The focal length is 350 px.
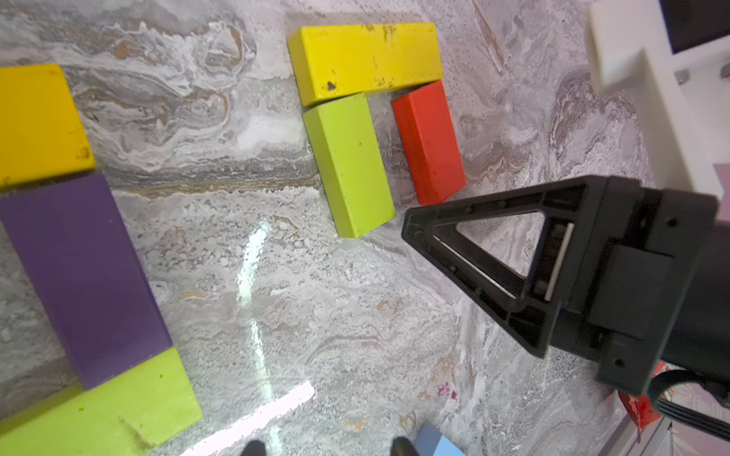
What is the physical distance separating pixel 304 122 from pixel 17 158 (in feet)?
0.354

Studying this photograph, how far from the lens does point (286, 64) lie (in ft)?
0.547

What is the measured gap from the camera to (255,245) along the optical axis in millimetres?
156

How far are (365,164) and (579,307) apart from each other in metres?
0.104

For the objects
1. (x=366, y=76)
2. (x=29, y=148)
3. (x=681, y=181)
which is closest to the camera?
(x=29, y=148)

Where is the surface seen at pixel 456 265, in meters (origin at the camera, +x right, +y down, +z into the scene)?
(0.041, 0.017, 0.168)

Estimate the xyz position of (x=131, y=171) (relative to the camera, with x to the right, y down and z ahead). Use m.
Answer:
(-0.087, -0.019, 0.125)

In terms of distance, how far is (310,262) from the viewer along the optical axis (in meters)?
0.174

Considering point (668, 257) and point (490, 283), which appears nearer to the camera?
point (668, 257)

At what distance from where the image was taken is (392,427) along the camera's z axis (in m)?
0.209

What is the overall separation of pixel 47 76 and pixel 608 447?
1.865ft

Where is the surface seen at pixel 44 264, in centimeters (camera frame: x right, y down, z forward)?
(-9.7, 1.0, 9.7)

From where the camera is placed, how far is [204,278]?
14.1cm

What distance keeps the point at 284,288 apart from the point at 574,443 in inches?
14.45

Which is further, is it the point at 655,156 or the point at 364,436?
the point at 364,436

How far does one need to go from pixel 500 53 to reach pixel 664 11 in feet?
0.453

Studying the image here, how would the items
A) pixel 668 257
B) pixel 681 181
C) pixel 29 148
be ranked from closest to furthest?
pixel 29 148 < pixel 668 257 < pixel 681 181

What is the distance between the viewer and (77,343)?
10.1cm

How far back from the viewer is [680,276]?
0.392 ft

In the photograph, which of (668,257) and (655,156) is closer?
(668,257)

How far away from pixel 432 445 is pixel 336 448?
0.216 feet

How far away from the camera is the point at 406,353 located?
0.217 m

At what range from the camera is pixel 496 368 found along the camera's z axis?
0.278 meters
